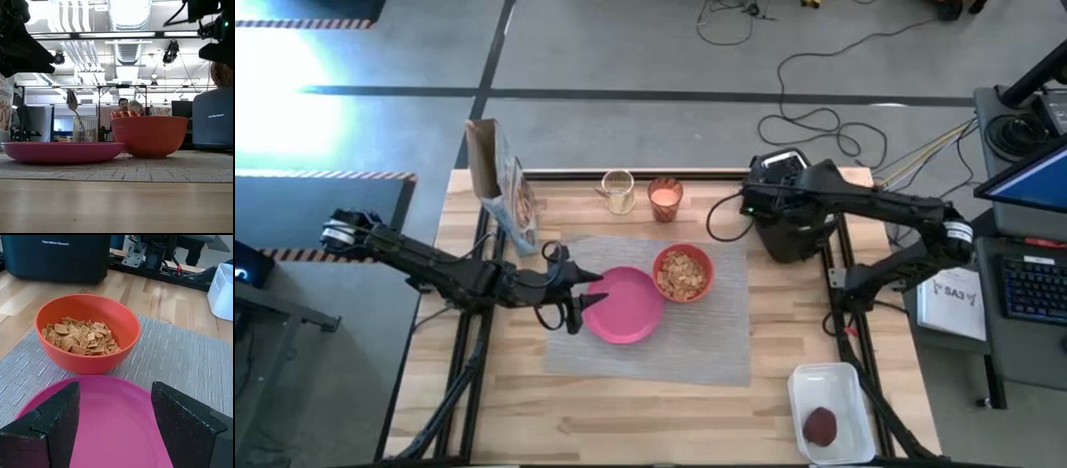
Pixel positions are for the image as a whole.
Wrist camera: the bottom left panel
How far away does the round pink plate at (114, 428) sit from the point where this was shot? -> ~25.9 cm
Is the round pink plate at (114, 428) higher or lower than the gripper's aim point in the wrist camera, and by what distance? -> 12.1 cm down
